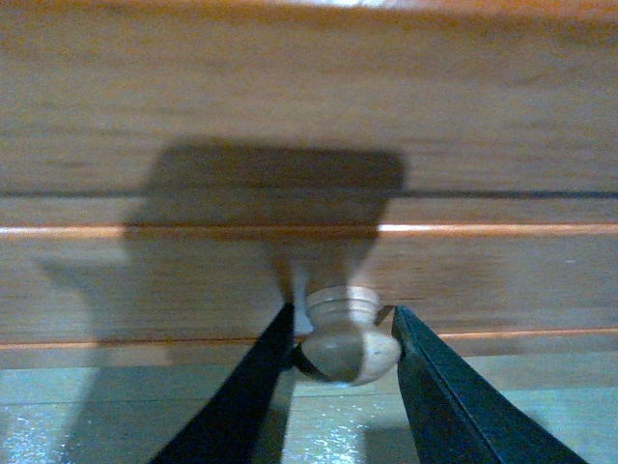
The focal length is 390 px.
Hey, which is nearer the camera, the point at (566, 337) or the point at (322, 282)?

point at (322, 282)

round knob visible? True or false?

True.

The point at (34, 291) — depth in cm? Digits only.

9

